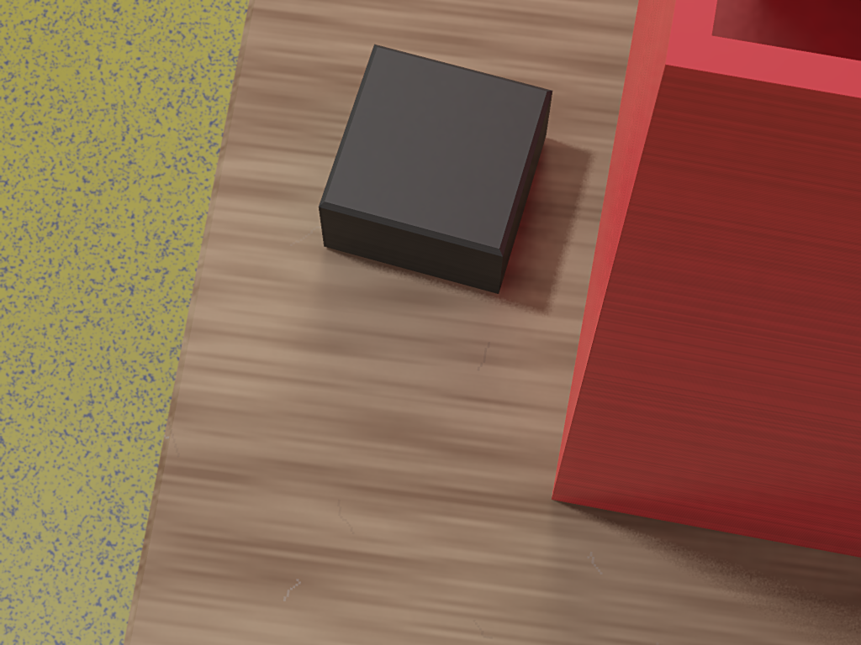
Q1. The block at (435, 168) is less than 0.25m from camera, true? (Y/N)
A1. N

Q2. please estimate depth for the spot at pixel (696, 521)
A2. approx. 0.429m

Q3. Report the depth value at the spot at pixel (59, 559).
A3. approx. 1.378m

